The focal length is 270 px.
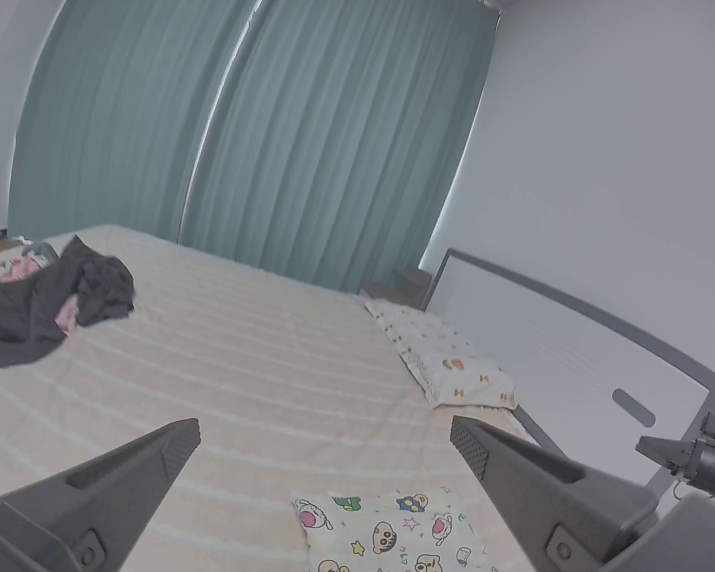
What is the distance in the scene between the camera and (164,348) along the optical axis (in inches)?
20.12

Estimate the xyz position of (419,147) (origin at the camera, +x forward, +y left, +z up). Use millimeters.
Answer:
(1694, -437, 936)

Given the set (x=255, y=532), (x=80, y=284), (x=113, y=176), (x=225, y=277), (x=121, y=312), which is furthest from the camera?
(x=113, y=176)

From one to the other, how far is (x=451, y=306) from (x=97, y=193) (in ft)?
7.730

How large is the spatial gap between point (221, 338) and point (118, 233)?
1024mm

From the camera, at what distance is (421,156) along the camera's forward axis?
1716 mm

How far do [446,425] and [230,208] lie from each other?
1589 mm

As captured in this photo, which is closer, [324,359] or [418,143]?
[324,359]

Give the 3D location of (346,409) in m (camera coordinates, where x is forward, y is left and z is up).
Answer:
(0.594, 0.020, -0.291)

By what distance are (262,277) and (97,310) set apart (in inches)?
31.99

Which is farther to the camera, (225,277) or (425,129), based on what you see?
(425,129)

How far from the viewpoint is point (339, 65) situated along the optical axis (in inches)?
54.51

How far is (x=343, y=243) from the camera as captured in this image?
5.810ft

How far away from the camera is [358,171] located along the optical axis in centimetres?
164.7

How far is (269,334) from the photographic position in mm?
781

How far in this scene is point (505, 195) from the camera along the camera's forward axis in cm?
128.6

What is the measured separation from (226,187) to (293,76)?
81.2 centimetres

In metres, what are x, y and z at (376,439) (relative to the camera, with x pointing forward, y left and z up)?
(0.534, -0.048, -0.333)

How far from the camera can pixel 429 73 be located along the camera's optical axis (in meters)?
1.526

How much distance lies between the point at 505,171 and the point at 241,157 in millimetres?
1523

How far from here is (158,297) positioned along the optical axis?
27.54 inches

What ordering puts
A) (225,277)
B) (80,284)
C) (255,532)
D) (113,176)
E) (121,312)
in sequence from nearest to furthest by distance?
(255,532), (80,284), (121,312), (225,277), (113,176)

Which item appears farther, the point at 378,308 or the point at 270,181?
the point at 270,181
